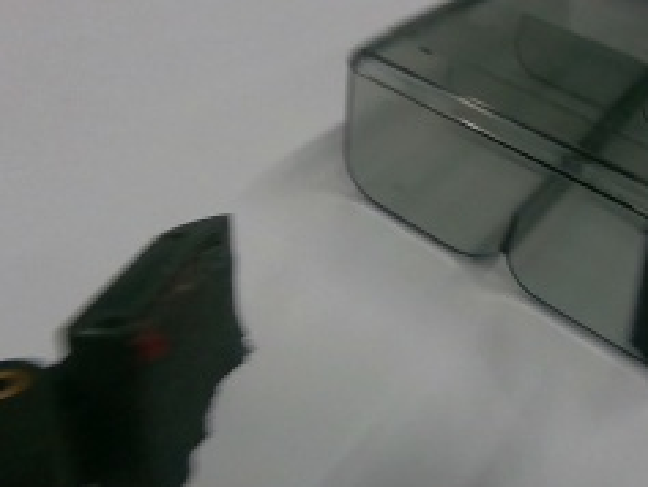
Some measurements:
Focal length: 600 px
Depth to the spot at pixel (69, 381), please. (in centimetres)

Approximately 7.1 centimetres.

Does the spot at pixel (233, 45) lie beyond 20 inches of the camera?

No.

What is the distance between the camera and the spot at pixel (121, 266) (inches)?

Approximately 6.8 inches.

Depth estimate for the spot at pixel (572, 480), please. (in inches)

Approximately 5.3 inches.

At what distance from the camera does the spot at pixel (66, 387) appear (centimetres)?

Approximately 7.1 centimetres.

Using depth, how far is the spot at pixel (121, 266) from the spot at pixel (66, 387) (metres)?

Approximately 0.107 metres.

